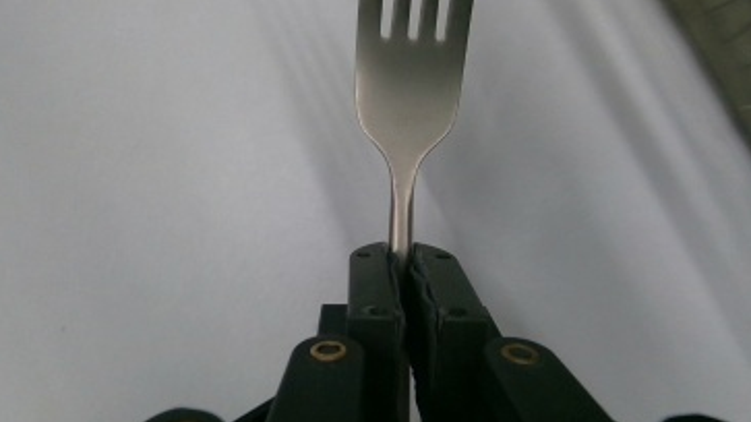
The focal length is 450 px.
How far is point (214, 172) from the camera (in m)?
0.136
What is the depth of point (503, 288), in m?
0.130
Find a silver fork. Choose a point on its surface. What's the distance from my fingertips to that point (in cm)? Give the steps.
Where the fingertips would meet: at (388, 272), depth ≈ 11.2 cm
Silver fork: at (410, 69), depth ≈ 7.9 cm
Forward = object depth − fingertip depth = 7.9 − 11.2 = -3.3 cm
Right of the fingertips ≈ 0.1 cm
Down from the fingertips ≈ -3.8 cm
Straight-line distance = √(forward² + right² + down²) = √((-3.3)² + 0.1² + (-3.8)²) = 5.0 cm
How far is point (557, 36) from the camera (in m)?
0.138
